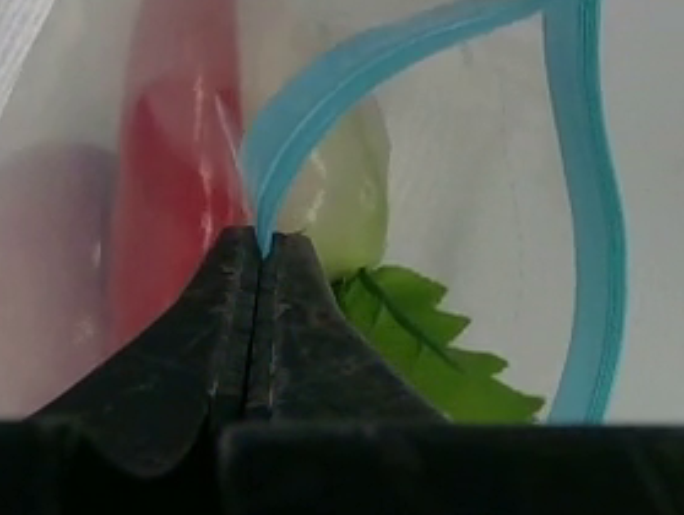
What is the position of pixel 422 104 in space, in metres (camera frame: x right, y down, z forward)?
(0.031, -0.059, 0.368)

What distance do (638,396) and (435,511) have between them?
377mm

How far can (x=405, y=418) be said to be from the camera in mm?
80

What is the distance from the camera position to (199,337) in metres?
0.100

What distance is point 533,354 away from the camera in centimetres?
37.6

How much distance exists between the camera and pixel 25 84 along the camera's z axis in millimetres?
317

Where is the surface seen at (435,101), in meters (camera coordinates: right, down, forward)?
(0.036, -0.061, 0.370)

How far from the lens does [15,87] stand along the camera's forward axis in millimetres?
316

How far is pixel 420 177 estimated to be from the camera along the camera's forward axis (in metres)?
0.365

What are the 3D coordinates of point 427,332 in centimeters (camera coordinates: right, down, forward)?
(2.0, 1.7, 22.6)

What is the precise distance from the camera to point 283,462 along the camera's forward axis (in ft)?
0.114

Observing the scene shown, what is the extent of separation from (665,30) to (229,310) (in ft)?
1.167

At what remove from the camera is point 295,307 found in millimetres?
109

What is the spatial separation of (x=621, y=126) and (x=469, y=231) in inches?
3.39

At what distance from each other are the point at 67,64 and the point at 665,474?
31.5cm

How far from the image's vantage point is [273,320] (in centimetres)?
10.5
